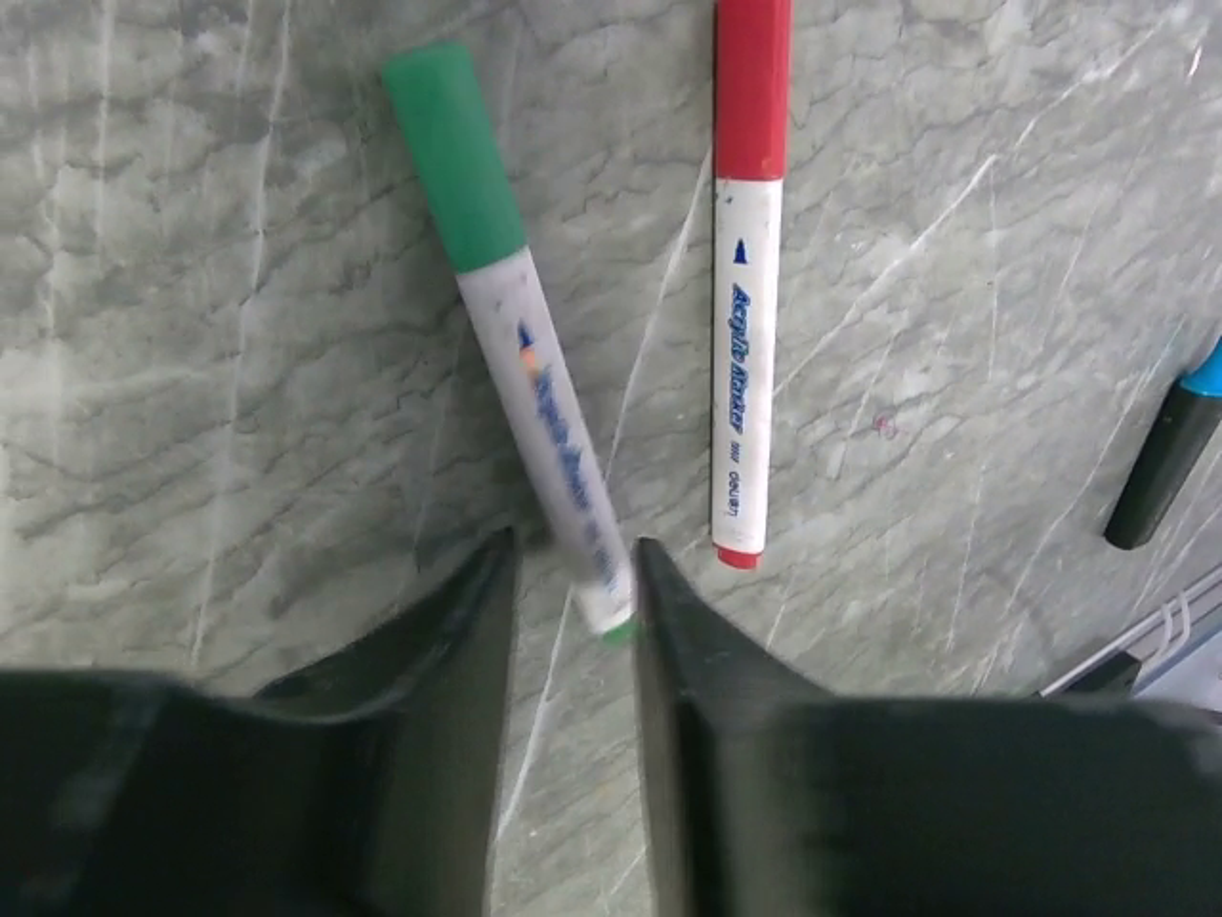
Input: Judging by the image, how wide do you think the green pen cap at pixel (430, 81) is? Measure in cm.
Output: Maybe 1.2 cm.
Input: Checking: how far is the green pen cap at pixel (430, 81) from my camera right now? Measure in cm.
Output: Roughly 10.2 cm.
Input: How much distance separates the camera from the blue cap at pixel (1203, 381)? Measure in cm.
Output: I'd say 28.5 cm.
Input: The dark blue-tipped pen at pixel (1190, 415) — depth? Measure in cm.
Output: It's roughly 28.8 cm from the lens.
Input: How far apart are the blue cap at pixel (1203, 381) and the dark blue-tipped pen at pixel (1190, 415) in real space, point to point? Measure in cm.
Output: About 1.4 cm, straight-line.
